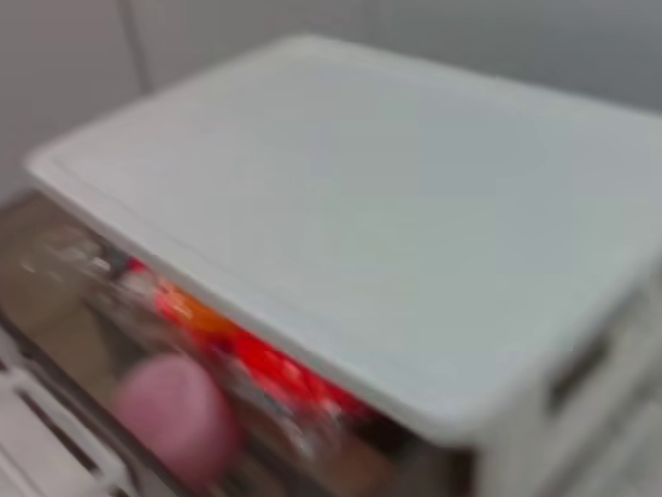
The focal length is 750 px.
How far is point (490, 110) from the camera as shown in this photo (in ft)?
1.62

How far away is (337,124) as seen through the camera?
0.50 metres

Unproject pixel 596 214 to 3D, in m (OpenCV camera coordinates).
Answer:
(0.146, -0.019, 0.417)

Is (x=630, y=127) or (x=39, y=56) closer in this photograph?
(x=630, y=127)

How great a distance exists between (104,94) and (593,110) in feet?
1.75

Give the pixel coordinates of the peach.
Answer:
(174, 417)

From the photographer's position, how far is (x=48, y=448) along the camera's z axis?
0.54 meters

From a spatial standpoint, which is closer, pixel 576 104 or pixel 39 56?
pixel 576 104

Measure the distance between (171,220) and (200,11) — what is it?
0.41 m

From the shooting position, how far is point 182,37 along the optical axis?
2.632 feet

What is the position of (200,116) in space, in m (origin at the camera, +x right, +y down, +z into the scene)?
(-0.091, -0.093, 0.524)

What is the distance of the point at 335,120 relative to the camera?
504 mm

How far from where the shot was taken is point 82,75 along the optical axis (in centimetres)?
79.6

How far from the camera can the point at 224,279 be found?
0.40 meters

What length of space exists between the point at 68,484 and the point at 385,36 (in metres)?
0.50

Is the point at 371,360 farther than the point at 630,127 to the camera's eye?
No

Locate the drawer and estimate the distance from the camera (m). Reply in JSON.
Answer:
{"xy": [28, 268], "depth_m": 0.543}

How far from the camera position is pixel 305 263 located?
1.324 feet
